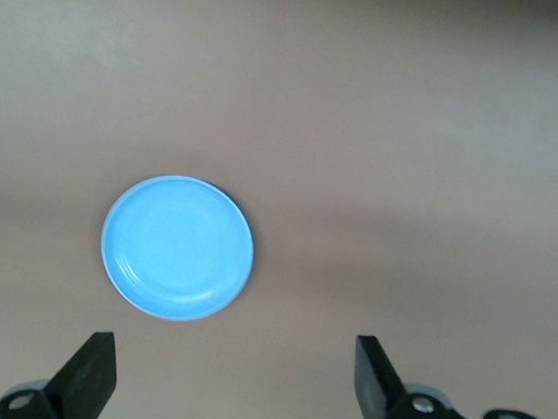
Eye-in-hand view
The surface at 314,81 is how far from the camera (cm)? 52.0 cm
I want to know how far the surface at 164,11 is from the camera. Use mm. 491 mm
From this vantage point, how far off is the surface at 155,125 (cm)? 52.1 cm
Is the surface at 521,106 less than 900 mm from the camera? yes
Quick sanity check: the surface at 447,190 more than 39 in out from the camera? no
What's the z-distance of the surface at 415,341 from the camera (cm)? 60.6 cm
